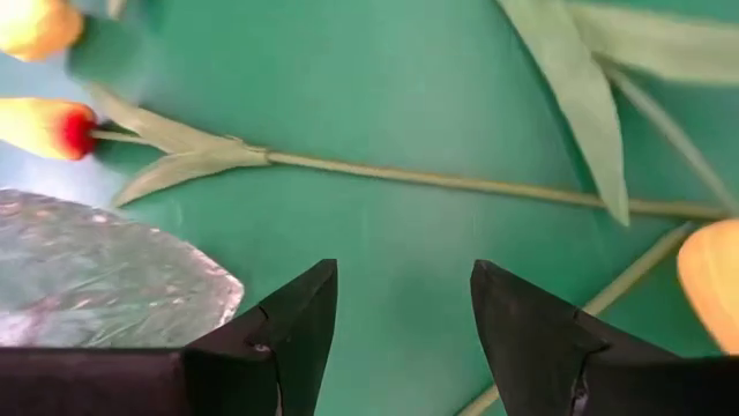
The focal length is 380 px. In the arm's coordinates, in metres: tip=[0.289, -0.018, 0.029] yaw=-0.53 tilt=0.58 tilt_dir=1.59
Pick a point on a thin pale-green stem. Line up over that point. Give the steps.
Thin pale-green stem: at (671, 240)
Spot straight below the gripper: (428, 273)
Offset right in the picture ≈ 0.076 m
Offset up in the picture ≈ 0.010 m
Picture right, in the arm's axes = (cos(yaw), sin(yaw)) = (cos(-0.53), sin(-0.53)) = (0.863, -0.506)
Picture up, in the arm's axes = (-sin(yaw), cos(yaw)) = (0.506, 0.863)
Move = offset right × picture right + offset up × picture up = 0.076 × (0.863, -0.506) + 0.010 × (0.506, 0.863) = (0.071, -0.030) m
New position = tip + move = (0.289, -0.018) + (0.071, -0.030) = (0.360, -0.048) m
Length of the move = √(0.071² + (-0.030)²) = 0.077 m
Lined up before moving (within 0.02 m)? 0.077 ≥ 0.02, so no
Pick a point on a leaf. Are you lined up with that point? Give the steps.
Leaf: at (539, 17)
Spot straight below the gripper: (428, 273)
Offset right in the picture ≈ 0.043 m
Offset up in the picture ≈ 0.085 m
Picture right, in the arm's axes = (cos(yaw), sin(yaw)) = (cos(-0.53), sin(-0.53)) = (0.863, -0.506)
Picture up, in the arm's axes = (-sin(yaw), cos(yaw)) = (0.506, 0.863)
Move = offset right × picture right + offset up × picture up = 0.043 × (0.863, -0.506) + 0.085 × (0.506, 0.863) = (0.080, 0.052) m
New position = tip + move = (0.289, -0.018) + (0.080, 0.052) = (0.369, 0.034) m
Length of the move = √(0.080² + 0.052²) = 0.095 m
Lined up (within 0.02 m)? 0.095 ≥ 0.02, so no
